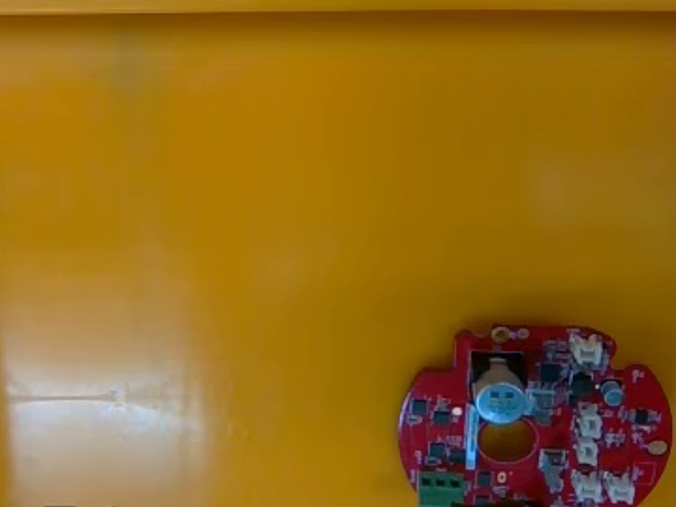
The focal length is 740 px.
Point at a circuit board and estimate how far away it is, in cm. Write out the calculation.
Location: (541, 438)
Endpoints: (405, 396), (665, 465)
Span in pixels = sqrt((665 - 405)^2 + (465 - 396)^2) = 269 px
Physical span: about 9.0 cm
Distance = focal length * physical span / span in pixels = 740 * 9.0 / 269 = 24.8 cm
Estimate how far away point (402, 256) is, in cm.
23.4
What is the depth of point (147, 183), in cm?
22.3
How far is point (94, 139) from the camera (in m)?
0.218
